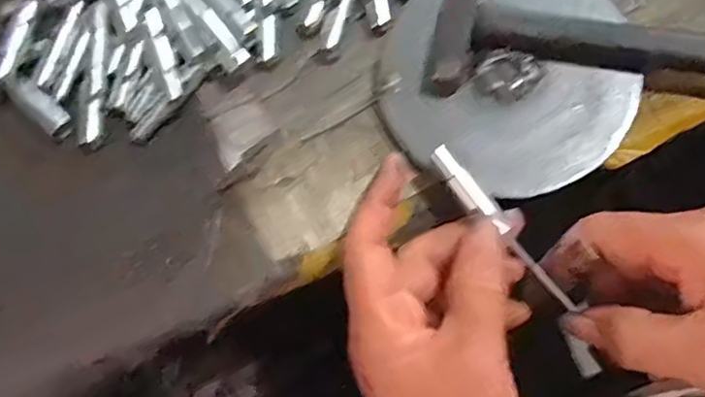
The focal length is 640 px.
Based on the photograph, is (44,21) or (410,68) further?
(44,21)

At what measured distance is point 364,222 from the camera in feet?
0.934

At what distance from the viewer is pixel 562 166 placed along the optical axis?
1.000ft

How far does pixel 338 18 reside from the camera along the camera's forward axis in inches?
13.17

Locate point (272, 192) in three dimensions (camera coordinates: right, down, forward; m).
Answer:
(-0.040, -0.003, 0.326)

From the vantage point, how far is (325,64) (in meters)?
0.340

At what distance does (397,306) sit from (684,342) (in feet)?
0.378

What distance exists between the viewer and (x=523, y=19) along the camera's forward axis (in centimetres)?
31.1

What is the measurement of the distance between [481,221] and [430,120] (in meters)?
0.059

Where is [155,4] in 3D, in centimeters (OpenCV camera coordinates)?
(-10.4, -10.3, 34.5)

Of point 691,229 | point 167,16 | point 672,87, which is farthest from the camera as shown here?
point 167,16

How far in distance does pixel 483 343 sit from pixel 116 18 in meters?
0.252

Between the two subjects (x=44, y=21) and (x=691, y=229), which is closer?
(x=691, y=229)

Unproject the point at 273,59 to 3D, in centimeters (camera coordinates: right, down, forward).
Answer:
(-4.2, -7.4, 34.3)

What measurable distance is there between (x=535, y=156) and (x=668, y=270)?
0.084 metres

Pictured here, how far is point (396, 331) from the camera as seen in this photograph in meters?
0.268

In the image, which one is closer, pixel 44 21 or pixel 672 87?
pixel 672 87

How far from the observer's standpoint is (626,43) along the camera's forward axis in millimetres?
304

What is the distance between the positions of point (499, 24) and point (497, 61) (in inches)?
0.75

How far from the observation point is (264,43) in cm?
34.0

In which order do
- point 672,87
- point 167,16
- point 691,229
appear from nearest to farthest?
point 691,229 → point 672,87 → point 167,16

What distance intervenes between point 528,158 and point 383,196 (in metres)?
0.075

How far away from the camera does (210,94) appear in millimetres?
347
